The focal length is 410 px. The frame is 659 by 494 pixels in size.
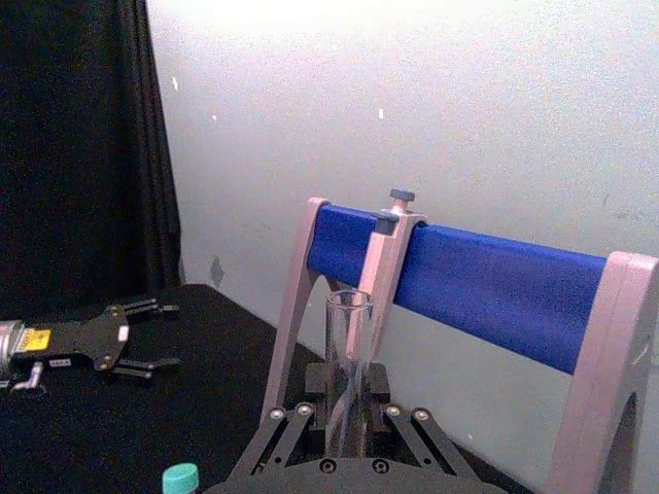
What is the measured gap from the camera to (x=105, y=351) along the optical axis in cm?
40.3

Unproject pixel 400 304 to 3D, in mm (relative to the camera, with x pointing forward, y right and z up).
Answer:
(326, 58, -46)

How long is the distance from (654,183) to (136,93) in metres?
1.01

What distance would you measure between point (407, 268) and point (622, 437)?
0.18 metres

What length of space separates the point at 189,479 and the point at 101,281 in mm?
890

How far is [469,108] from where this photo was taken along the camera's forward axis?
38.6 cm

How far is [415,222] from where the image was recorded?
319 mm

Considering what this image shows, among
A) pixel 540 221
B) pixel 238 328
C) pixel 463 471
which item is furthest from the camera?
pixel 238 328

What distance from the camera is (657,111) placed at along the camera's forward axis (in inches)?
11.06

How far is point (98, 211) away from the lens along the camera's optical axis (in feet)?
3.19

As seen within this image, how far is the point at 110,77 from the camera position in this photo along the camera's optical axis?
36.88 inches

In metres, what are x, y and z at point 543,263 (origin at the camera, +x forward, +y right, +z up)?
(0.247, 0.132, -0.010)

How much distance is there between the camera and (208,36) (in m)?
0.76

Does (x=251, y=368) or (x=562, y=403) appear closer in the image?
(x=562, y=403)

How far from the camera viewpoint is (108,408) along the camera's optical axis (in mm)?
518

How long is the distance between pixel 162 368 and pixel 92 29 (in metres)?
0.86

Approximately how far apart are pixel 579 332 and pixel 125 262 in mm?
1044

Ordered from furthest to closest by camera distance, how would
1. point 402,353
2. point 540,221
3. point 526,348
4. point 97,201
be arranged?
point 97,201 > point 402,353 > point 540,221 > point 526,348

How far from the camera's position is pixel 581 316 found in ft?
0.75

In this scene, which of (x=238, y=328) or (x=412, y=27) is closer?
(x=412, y=27)

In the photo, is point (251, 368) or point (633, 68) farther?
point (251, 368)

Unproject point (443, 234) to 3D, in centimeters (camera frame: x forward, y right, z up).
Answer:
(30.3, 8.7, 1.0)
